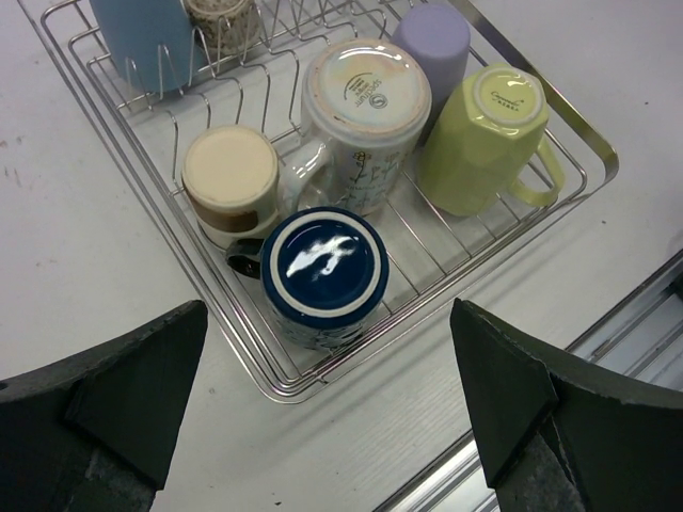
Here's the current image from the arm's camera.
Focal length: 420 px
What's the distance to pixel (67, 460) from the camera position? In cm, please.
7.5 cm or so.

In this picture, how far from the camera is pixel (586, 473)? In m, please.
The camera is 0.072 m from pixel (586, 473).

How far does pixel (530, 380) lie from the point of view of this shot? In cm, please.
The camera is 8.9 cm from pixel (530, 380).

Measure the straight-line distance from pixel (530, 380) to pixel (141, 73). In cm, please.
Looks like 40.7 cm.

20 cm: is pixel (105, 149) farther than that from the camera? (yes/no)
Yes.

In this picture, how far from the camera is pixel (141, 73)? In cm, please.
Close to 36.9 cm.

